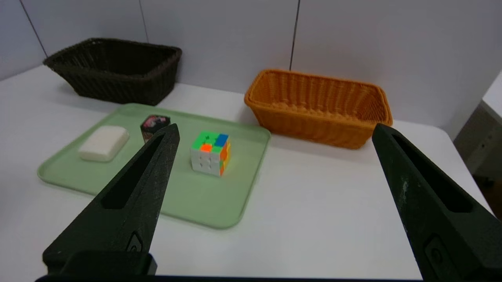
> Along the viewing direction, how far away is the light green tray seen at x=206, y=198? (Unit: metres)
0.425 metres.
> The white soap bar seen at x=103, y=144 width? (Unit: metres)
0.086 metres.
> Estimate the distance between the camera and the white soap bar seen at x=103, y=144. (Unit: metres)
0.480 metres.
